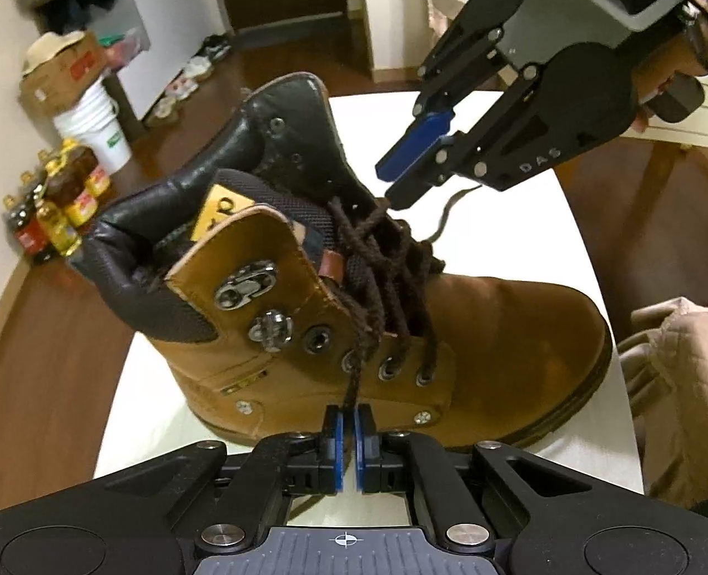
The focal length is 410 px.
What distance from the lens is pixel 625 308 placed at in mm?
1082

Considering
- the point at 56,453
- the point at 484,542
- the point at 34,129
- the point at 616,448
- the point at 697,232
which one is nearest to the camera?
the point at 484,542

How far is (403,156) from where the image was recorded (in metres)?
0.241

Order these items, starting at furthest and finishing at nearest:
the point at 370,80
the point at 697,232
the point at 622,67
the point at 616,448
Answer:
the point at 370,80
the point at 697,232
the point at 616,448
the point at 622,67

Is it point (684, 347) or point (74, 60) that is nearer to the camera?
point (684, 347)

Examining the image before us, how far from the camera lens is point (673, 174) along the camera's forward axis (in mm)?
1420

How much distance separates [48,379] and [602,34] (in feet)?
5.307

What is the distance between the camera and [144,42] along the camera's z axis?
6.276 ft

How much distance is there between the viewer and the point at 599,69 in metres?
0.144

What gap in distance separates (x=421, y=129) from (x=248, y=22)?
12.066 feet

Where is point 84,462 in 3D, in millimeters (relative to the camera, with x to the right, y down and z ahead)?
(-796, 505, 959)

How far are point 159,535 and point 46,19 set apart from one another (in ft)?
8.415

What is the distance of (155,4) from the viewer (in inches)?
76.78

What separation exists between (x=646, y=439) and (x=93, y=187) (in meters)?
2.201

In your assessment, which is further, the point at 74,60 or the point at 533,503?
the point at 74,60

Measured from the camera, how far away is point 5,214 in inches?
53.83

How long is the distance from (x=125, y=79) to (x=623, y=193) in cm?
247.0

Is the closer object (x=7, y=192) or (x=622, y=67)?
(x=622, y=67)

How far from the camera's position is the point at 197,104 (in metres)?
2.212

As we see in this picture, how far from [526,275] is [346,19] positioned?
337.3 centimetres

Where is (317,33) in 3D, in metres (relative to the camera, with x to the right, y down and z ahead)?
(-0.264, -1.964, 2.770)

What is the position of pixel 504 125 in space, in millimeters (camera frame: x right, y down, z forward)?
(75, -81, 188)

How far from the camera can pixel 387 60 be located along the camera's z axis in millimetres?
1953
